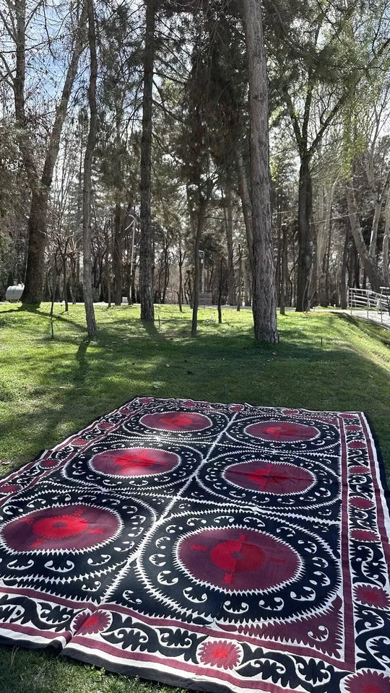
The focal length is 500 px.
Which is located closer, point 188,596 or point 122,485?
point 188,596

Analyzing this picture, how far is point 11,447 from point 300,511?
232 cm

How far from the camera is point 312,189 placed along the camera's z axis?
18.5 m

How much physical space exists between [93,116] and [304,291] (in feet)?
37.7

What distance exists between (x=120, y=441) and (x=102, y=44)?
8.22m

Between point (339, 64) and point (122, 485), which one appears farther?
point (339, 64)

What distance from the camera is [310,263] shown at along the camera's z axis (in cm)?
1770

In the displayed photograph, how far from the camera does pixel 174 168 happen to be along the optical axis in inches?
518

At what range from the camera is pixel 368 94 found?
11164 mm

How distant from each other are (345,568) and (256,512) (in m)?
0.66

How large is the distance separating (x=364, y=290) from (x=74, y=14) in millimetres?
14148

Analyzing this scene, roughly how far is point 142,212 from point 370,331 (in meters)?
7.52

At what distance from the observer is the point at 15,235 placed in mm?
14742

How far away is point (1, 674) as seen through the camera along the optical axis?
5.87 ft

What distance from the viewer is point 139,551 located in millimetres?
2506

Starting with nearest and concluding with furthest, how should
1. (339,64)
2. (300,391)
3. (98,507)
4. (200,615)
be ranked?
1. (200,615)
2. (98,507)
3. (300,391)
4. (339,64)

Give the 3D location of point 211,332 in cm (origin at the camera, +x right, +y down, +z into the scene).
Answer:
(38, -33, 1148)

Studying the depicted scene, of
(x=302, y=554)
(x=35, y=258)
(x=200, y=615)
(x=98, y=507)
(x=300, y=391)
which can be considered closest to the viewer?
(x=200, y=615)

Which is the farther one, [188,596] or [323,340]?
[323,340]

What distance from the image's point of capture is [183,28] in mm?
10750

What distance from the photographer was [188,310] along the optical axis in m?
19.7

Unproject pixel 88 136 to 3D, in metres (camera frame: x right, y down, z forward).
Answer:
(-1.89, -3.73, 8.81)

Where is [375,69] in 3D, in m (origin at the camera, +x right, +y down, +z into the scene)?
(3.76, -5.76, 10.34)
